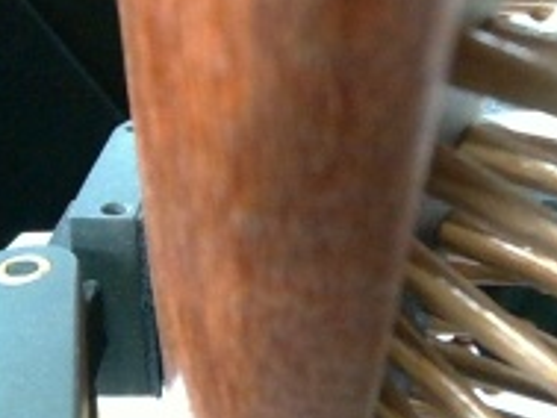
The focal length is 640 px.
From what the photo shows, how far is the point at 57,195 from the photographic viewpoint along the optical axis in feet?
4.08

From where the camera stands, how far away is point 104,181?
93 mm

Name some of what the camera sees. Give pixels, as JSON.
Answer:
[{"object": "hairbrush", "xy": [287, 163]}]

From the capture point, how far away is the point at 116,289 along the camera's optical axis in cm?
8.7

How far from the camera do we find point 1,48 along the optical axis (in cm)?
115.0

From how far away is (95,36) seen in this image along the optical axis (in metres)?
1.27

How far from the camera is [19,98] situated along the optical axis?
1176 millimetres

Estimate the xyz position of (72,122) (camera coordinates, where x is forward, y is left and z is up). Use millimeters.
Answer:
(1254, 410, 173)

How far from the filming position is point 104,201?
88 mm

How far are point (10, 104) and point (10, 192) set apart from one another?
0.16 m

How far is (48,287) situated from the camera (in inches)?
2.94

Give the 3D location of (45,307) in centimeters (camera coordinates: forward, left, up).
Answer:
(7.2, 2.6, -1.1)
